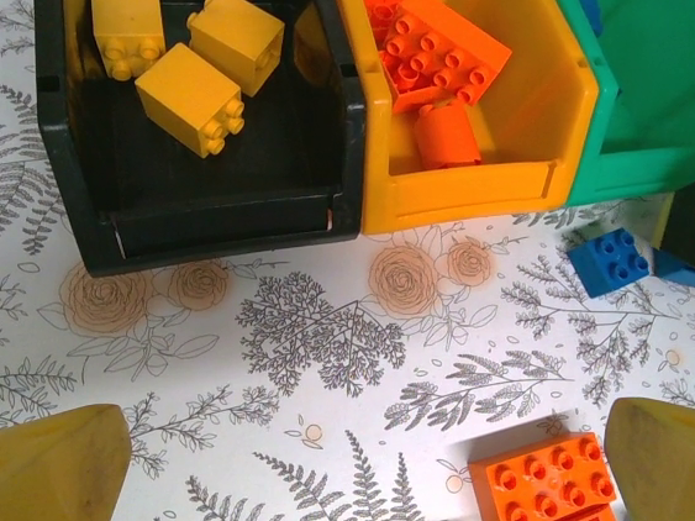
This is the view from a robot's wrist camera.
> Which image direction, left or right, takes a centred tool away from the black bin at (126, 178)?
right
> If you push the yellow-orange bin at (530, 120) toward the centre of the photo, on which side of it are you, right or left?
right
